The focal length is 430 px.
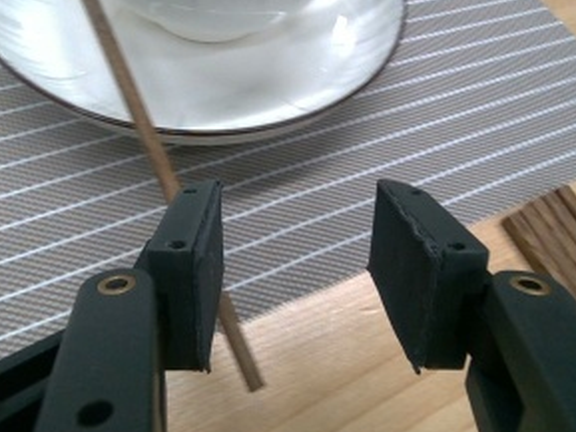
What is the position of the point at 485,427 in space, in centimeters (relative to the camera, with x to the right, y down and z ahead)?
(3.2, 3.4, 7.0)

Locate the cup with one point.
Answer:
(212,10)

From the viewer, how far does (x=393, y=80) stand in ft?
0.703

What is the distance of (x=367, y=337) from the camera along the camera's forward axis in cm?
15.4

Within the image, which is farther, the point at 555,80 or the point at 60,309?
the point at 555,80

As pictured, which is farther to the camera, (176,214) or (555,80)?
(555,80)

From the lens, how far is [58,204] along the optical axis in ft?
0.509

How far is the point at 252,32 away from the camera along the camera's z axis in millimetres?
190

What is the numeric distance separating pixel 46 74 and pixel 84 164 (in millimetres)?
37

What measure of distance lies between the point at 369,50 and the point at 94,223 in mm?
134

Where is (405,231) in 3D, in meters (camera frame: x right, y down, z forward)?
(0.024, 0.003, 0.089)

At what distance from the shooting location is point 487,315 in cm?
7.4

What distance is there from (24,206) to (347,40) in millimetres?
153

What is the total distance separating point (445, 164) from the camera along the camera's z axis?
196 millimetres

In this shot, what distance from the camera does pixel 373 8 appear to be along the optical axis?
20.1 cm

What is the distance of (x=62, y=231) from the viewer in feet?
0.495

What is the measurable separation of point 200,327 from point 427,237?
45mm

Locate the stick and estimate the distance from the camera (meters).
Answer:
(146,128), 0.133 meters

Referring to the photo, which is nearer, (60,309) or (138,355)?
(138,355)
